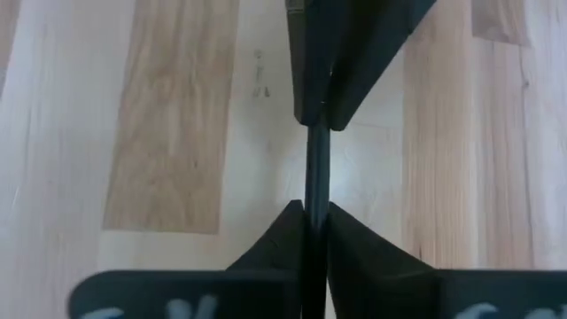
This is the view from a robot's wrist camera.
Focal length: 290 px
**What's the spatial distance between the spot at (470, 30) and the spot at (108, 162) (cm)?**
approximately 19.4 centimetres

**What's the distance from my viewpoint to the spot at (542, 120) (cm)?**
approximately 16.0 centimetres

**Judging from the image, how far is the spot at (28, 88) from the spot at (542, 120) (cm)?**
approximately 25.1 centimetres

